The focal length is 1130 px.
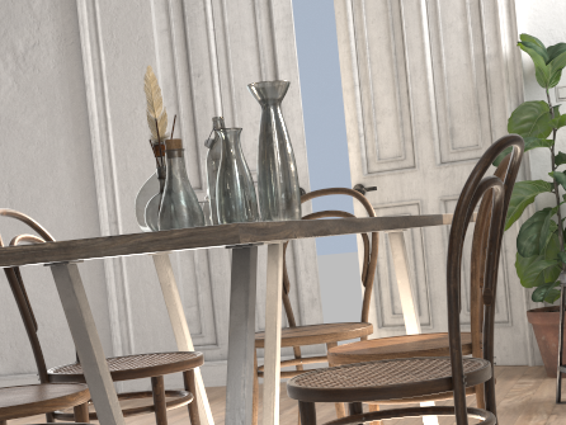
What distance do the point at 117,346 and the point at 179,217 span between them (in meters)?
3.98

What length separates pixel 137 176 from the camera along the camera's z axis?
20.6ft

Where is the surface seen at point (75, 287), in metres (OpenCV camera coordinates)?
(-0.40, 0.15, 2.22)

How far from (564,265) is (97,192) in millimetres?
2614

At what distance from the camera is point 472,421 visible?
13.7ft

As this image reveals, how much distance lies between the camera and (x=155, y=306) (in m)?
6.24

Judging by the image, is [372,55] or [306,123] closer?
[372,55]

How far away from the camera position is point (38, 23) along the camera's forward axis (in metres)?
6.46

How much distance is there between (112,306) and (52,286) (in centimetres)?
40

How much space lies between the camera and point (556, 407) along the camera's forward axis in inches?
168

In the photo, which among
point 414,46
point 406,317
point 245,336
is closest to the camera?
point 245,336

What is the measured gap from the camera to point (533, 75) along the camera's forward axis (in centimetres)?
557

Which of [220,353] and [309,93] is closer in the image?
[220,353]

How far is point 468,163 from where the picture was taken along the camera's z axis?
578 cm

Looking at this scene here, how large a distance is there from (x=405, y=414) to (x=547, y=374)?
9.12ft

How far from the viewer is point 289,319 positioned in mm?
3896

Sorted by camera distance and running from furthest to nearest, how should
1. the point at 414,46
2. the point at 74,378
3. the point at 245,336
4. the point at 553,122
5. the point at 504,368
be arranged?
the point at 414,46 → the point at 504,368 → the point at 553,122 → the point at 74,378 → the point at 245,336

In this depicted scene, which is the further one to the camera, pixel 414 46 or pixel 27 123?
pixel 27 123

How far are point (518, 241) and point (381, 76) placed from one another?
4.91ft

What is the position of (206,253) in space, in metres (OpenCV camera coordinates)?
(-0.42, 0.22, 6.19)

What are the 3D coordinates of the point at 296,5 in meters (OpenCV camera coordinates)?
(0.58, -8.47, 46.80)

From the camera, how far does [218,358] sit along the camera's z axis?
615 centimetres

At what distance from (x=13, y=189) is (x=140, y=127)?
86 centimetres
